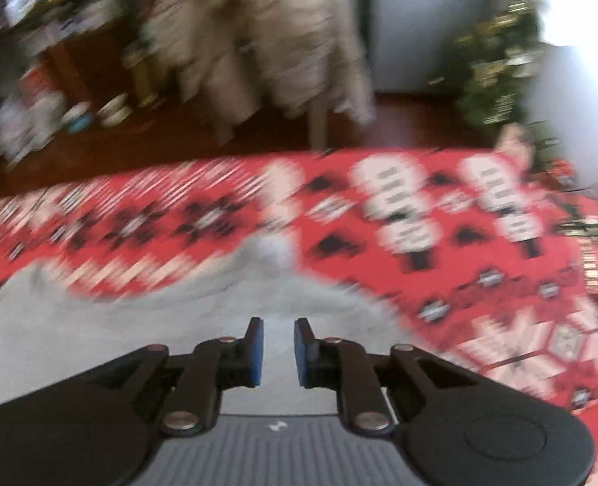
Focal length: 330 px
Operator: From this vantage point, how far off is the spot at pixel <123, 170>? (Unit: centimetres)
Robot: approx. 114.1 cm
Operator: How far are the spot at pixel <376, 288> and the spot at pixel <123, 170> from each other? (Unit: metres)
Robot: approx. 1.210 m
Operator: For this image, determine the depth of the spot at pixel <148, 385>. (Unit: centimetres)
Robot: approx. 6.5 cm
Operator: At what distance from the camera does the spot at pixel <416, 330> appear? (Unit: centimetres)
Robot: approx. 22.7 cm
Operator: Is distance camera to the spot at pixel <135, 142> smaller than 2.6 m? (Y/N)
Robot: Y
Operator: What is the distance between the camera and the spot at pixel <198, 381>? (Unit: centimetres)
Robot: approx. 6.8 cm
